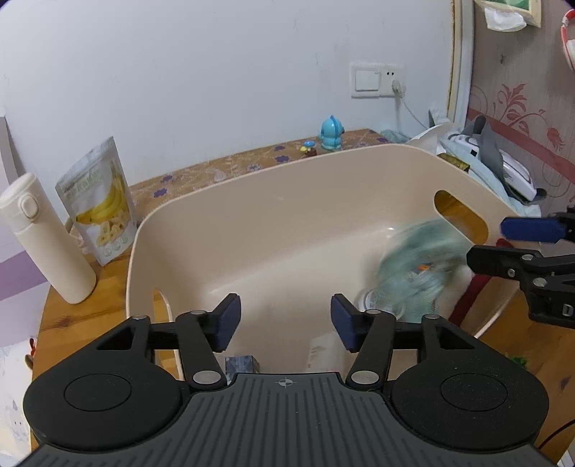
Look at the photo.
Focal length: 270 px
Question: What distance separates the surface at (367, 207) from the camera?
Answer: 0.316 meters

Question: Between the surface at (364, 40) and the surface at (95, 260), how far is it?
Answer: 0.711 meters

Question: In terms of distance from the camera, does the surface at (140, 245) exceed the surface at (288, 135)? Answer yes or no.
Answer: No

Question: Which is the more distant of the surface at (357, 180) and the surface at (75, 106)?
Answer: The surface at (75, 106)

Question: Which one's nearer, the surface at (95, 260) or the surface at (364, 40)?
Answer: The surface at (95, 260)

